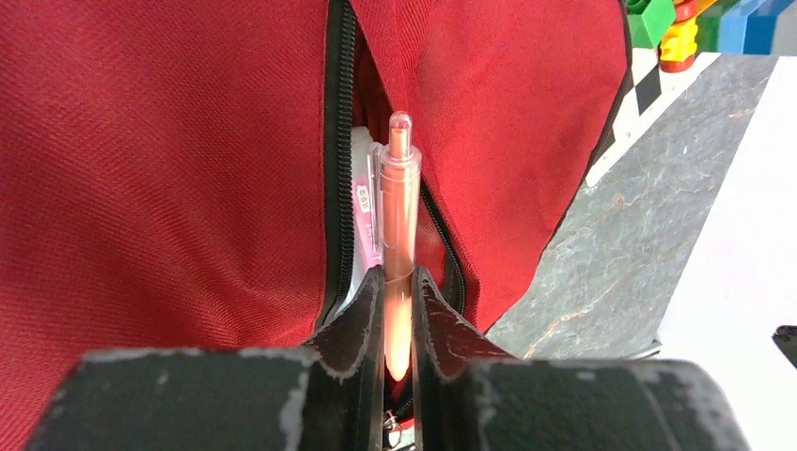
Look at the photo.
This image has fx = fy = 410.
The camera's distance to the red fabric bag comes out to 10.6 centimeters.
